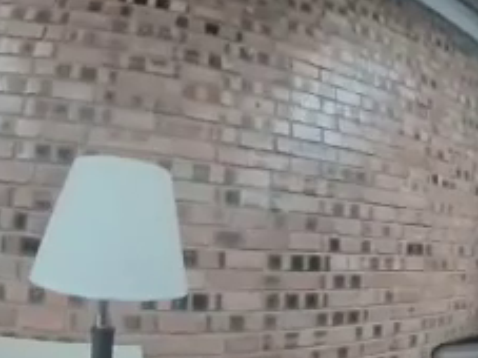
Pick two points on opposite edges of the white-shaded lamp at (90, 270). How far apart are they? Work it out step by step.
Real span ≈ 18.9 cm
Opposite edges: (30, 279), (182, 258)
Span in the image = √((182 - 30)² + (279 - 258)²) = 153 px
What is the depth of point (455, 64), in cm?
141.7
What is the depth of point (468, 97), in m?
1.413
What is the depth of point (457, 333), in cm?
117.9
